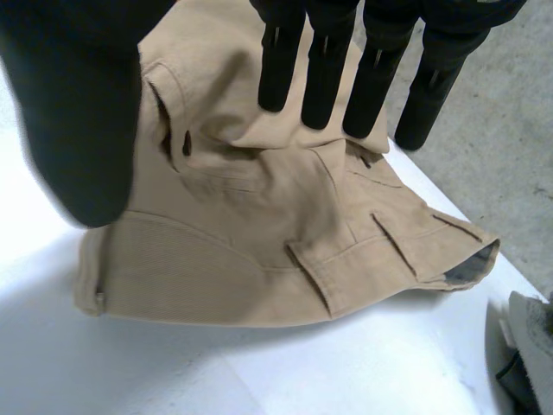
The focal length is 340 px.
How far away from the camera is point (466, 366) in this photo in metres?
0.28

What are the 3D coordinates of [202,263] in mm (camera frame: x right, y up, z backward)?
(-30, -25, -146)

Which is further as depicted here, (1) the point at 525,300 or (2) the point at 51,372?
(1) the point at 525,300

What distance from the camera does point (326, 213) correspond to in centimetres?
22.6

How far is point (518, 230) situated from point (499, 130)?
0.556ft

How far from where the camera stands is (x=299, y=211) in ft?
0.74

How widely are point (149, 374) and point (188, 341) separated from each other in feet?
0.08

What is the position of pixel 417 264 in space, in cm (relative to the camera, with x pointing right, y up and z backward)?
(9.9, -4.1, -23.3)

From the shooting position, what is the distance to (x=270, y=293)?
17.8 centimetres

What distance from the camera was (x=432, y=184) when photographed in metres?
0.60

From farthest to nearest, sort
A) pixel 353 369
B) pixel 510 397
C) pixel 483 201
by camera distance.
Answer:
pixel 483 201
pixel 510 397
pixel 353 369

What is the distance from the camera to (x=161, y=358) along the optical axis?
0.15m

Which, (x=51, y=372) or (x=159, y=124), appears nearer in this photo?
(x=51, y=372)

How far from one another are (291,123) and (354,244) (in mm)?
100

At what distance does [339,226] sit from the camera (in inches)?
8.77

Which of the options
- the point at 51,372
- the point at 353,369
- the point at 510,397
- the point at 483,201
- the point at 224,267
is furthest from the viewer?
the point at 483,201

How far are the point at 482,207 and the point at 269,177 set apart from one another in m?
0.50

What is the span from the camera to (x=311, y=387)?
7.24 inches

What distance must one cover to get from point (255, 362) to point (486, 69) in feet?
1.85

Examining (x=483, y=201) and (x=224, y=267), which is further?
(x=483, y=201)

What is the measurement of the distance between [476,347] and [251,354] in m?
0.24

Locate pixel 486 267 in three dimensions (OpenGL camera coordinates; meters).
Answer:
(0.201, -0.059, -0.317)

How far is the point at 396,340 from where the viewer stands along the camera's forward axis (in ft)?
0.81
